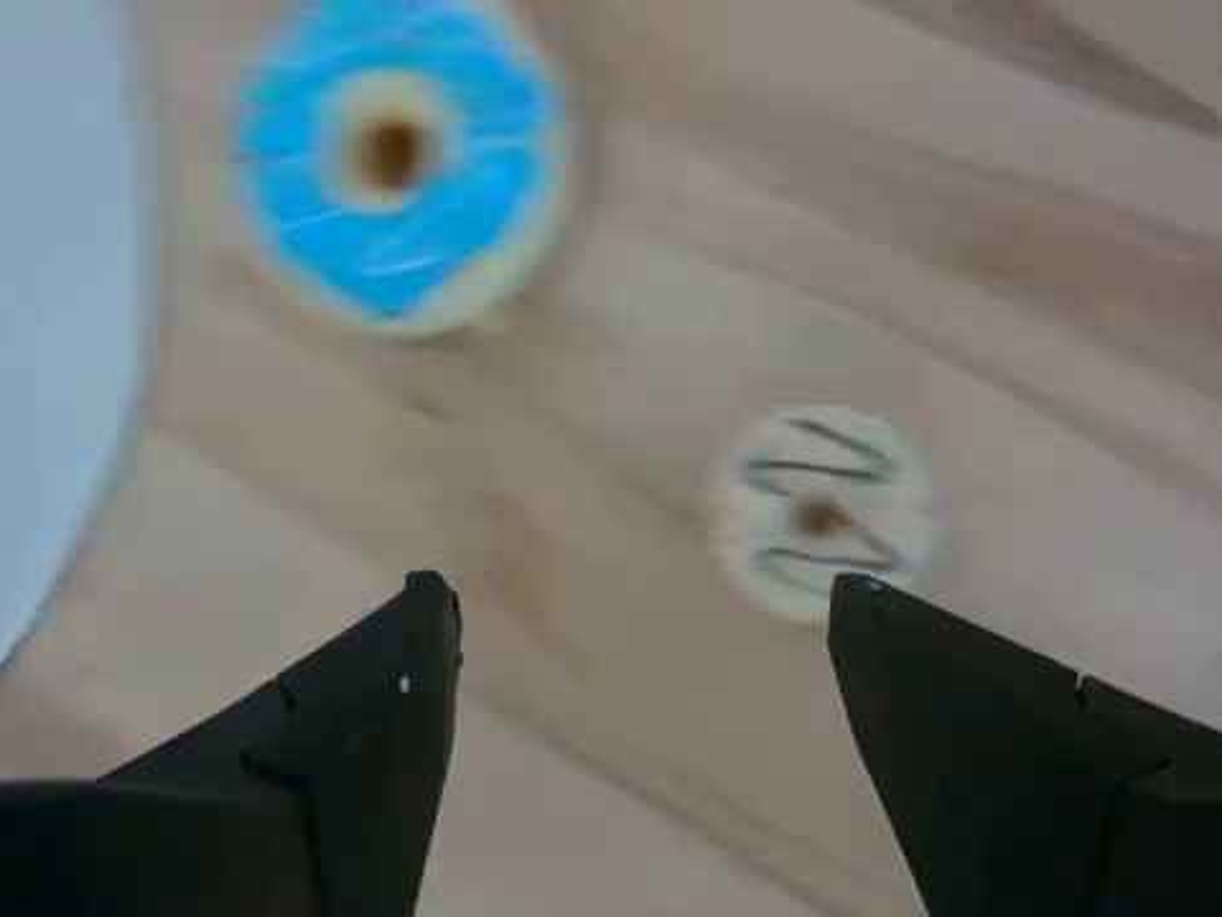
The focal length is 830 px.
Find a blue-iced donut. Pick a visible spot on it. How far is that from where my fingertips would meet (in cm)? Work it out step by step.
Where the fingertips would meet: at (647, 606), depth: about 10.9 cm
Blue-iced donut: at (408, 255), depth: about 18.5 cm
Forward = object depth - fingertip depth = 18.5 - 10.9 = 7.6 cm
Right of the fingertips: about -4.6 cm
Down from the fingertips: about -6.5 cm
Distance = sqrt(forward^2 + right^2 + down^2) = sqrt(7.6^2 + (-4.6)^2 + (-6.5)^2) = 11.0 cm
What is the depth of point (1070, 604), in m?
0.187
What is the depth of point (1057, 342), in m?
0.183
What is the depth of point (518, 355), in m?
0.212
